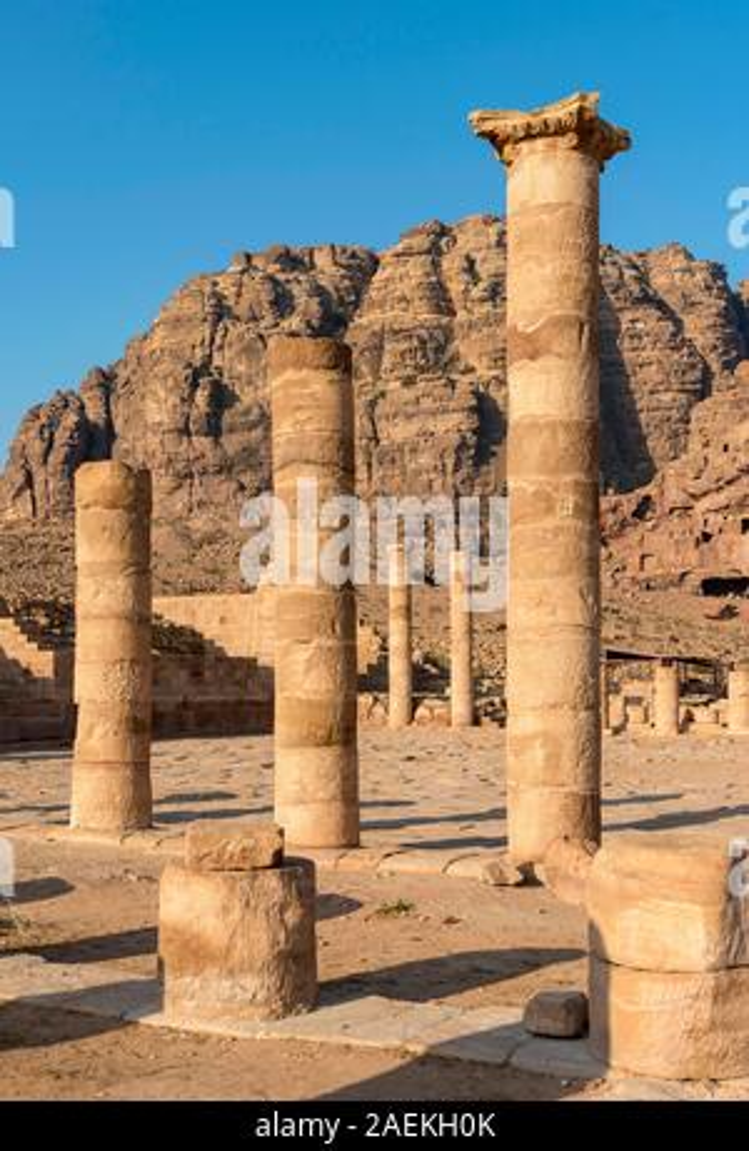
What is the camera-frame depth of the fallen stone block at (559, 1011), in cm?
662.1
